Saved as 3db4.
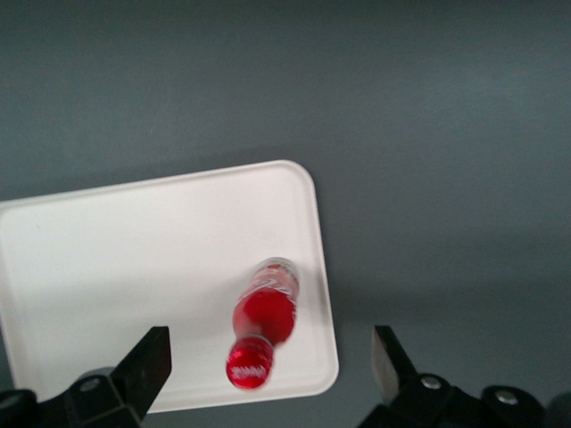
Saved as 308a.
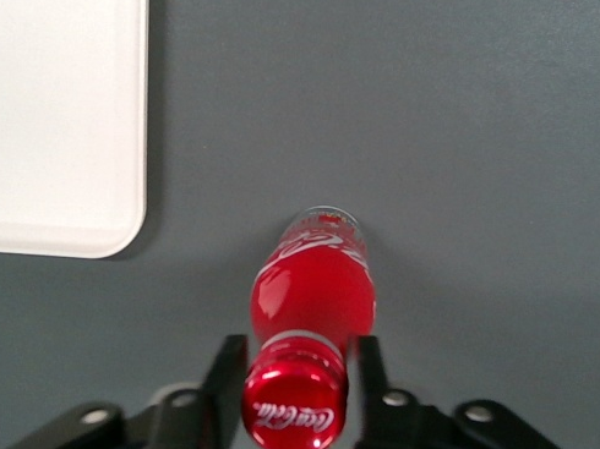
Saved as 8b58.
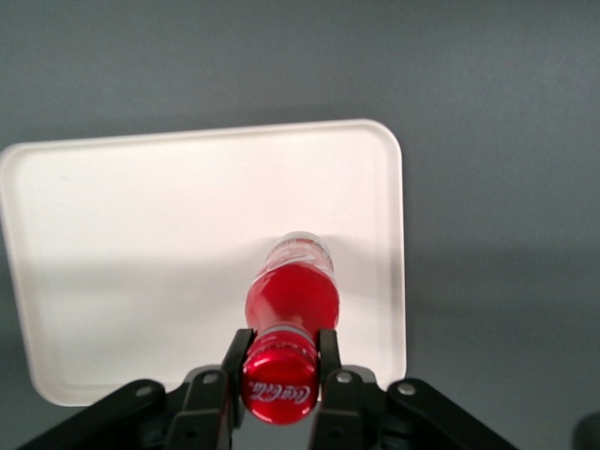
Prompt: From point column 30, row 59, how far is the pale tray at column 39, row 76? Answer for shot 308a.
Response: roughly 11 mm

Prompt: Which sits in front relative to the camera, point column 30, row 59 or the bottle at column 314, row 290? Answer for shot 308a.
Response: The bottle at column 314, row 290, by the look of it.

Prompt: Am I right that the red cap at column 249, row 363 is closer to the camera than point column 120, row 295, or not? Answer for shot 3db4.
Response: Yes.

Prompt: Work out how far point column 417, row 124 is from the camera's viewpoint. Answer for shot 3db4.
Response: That's 350 mm.

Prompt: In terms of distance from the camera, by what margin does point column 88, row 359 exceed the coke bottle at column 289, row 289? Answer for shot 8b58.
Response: The gap is 188 mm.

